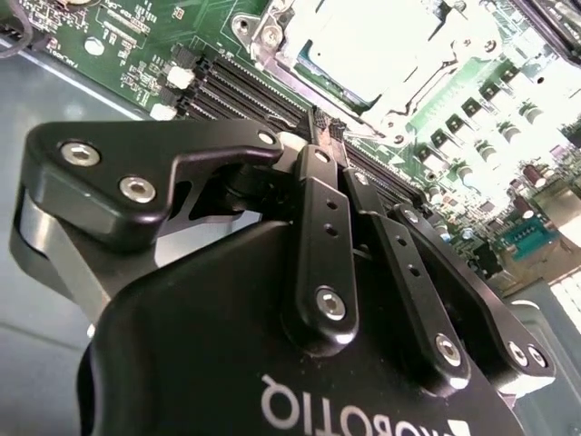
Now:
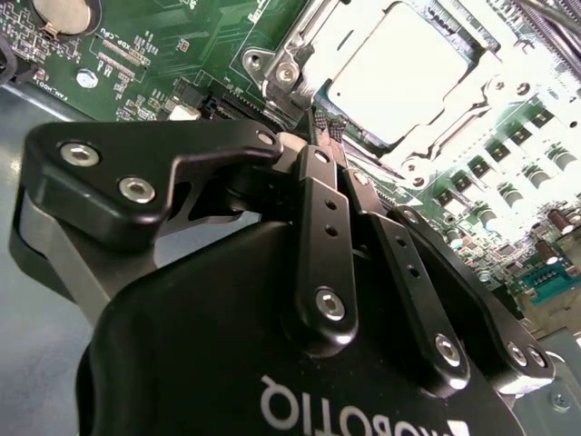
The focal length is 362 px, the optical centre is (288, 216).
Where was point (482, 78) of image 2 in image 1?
[450, 36]
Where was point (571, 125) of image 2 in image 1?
[538, 81]
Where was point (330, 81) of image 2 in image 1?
[311, 42]
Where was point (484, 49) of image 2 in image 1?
[450, 8]
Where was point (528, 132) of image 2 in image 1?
[498, 88]
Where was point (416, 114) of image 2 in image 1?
[392, 73]
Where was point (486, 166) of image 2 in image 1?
[460, 122]
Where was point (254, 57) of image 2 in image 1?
[243, 23]
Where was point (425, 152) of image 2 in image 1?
[403, 109]
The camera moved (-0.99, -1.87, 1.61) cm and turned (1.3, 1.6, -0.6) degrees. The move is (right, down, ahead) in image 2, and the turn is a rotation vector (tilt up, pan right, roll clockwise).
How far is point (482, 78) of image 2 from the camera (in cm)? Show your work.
In image 1: (450, 36)
Lens distortion: small
With the camera's turn undone = (450, 36) rotated by (-1.3, -1.6, 0.6) degrees = (438, 50)
Parallax in x = 438 - 482 = -44 px
Pixels from centre = 438 - 288 = 150 px
Depth = (focal length * move right - pixels from centre * move ahead) / parallax = (362 * (-0.99) - 150 * 1.61) / (-44) = (-358.38 - 241.5) / (-44) = -599.88 / (-44) = 13.6 cm
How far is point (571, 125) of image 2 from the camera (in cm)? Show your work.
In image 1: (538, 81)
Lens distortion: small
With the camera's turn undone = (538, 81) rotated by (-1.3, -1.6, 0.6) degrees = (523, 95)
Parallax in x = 523 - 571 = -48 px
Pixels from centre = 523 - 288 = 235 px
Depth = (focal length * move right - pixels from centre * move ahead) / parallax = (362 * (-0.99) - 235 * 1.61) / (-48) = (-358.38 - 378.35) / (-48) = -736.73 / (-48) = 15.3 cm
